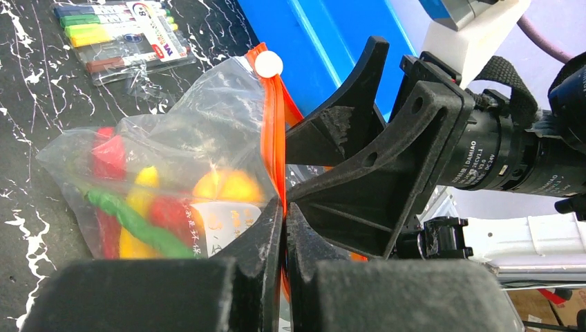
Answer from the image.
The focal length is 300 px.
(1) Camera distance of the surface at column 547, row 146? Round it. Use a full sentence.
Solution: The estimated depth of the surface at column 547, row 146 from the camera is 7 inches.
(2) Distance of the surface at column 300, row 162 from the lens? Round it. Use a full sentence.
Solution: The distance from the camera to the surface at column 300, row 162 comes out to 10 inches.
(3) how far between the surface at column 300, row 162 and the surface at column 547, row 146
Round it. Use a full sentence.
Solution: distance from the surface at column 300, row 162 to the surface at column 547, row 146 is roughly 6 inches
